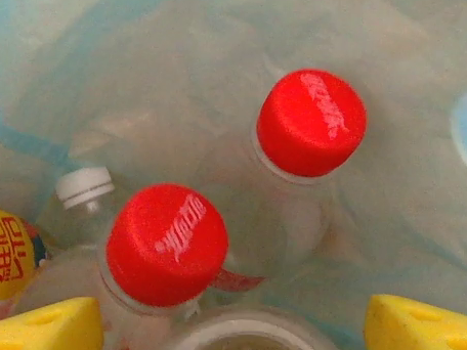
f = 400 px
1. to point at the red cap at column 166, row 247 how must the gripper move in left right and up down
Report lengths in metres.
0.016 meters to the left; 0.012 meters up.
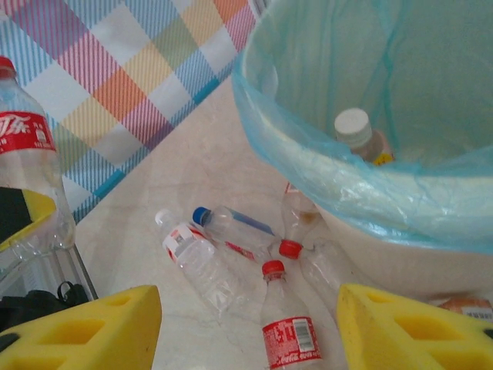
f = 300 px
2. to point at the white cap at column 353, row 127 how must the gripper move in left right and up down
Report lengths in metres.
0.094 meters to the right; 0.002 meters up.
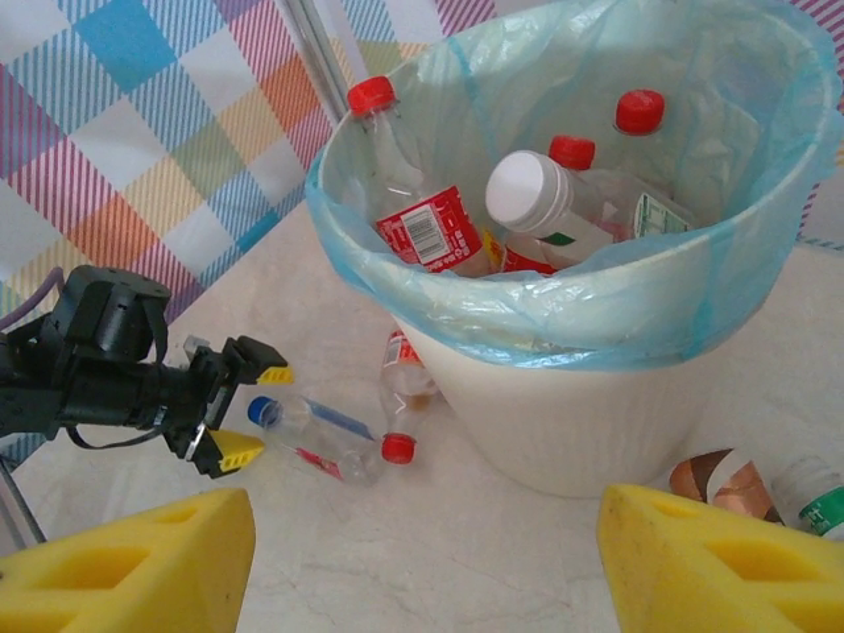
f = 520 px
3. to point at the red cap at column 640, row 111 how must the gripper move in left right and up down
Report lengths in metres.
0.147 meters to the right; 0.045 meters up.
